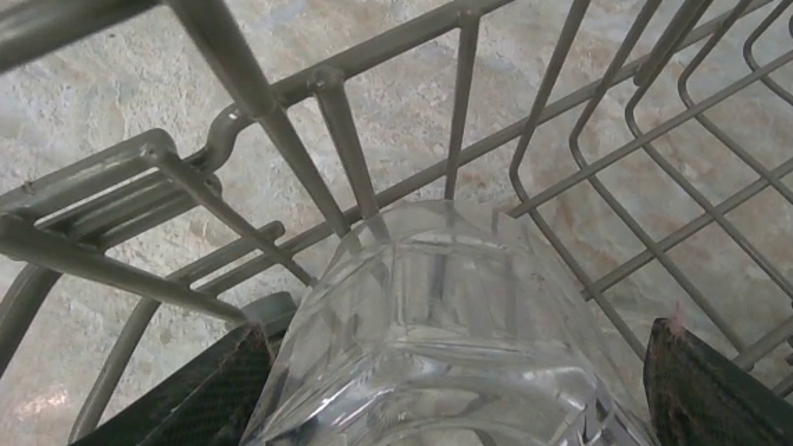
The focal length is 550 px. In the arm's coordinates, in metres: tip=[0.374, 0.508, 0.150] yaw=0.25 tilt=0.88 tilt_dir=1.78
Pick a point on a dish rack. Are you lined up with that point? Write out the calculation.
Dish rack: pixel (670, 85)
Where the gripper would land if lowered straight down: (457, 350)
Gap right in the image ~ 0.119 m
Gap up in the image ~ 0.141 m
Image right, in the arm's axes = (cos(yaw), sin(yaw)) = (cos(0.25), sin(0.25)) = (0.969, 0.247)
Image up, in the arm's axes = (-sin(yaw), cos(yaw)) = (-0.247, 0.969)
Move = gap right * image right + gap up * image up = 0.119 * (0.969, 0.247) + 0.141 * (-0.247, 0.969) = (0.080, 0.166) m
Target = tip + move = (0.374, 0.508) + (0.080, 0.166) = (0.454, 0.674) m
Distance to move = sqrt(0.080**2 + 0.166**2) = 0.184 m
Lined up (within 0.02 m)? 0.184 >= 0.02, so no
